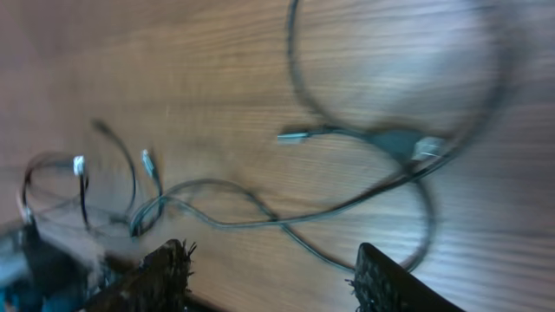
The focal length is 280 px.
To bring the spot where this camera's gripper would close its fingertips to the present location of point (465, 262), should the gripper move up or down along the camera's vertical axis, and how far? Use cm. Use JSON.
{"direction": "down", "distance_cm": 4.1}

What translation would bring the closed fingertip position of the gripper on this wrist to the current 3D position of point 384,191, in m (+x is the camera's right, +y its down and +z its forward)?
(0.083, -0.007, 0.118)

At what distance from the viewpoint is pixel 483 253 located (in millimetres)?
188

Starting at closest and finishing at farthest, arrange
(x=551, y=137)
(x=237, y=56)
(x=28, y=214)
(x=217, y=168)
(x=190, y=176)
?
(x=551, y=137)
(x=237, y=56)
(x=217, y=168)
(x=190, y=176)
(x=28, y=214)

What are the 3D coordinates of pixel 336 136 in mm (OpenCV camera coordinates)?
(48, -14, 220)

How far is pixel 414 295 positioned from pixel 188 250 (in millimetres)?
385

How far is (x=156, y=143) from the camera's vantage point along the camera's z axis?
35.7 cm

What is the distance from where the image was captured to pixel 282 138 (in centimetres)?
24.8

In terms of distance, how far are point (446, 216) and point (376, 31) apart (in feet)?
0.44

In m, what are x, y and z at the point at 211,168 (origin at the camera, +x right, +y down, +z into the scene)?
(-0.071, 0.015, 0.314)

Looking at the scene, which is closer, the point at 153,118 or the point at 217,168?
the point at 217,168

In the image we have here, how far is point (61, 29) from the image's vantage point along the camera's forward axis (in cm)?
39.8

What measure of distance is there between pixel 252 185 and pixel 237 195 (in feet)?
0.09

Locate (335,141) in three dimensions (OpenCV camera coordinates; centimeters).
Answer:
(4.7, -1.0, 22.2)

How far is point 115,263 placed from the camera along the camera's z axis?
21.35 inches

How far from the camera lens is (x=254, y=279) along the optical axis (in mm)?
335

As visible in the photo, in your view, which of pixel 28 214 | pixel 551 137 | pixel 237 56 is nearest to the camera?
pixel 551 137

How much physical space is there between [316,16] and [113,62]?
0.28m

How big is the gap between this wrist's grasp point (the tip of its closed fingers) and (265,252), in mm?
226

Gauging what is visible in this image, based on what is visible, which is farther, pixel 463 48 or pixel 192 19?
pixel 192 19

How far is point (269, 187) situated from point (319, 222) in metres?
0.06

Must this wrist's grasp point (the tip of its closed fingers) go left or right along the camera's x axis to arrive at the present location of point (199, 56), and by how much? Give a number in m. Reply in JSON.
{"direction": "left", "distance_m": 0.073}

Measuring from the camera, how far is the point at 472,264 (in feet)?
0.64

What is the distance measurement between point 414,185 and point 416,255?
0.190ft

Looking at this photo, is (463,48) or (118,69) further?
(118,69)

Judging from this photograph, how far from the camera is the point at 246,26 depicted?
0.762ft

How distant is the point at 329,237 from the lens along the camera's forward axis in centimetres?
25.4
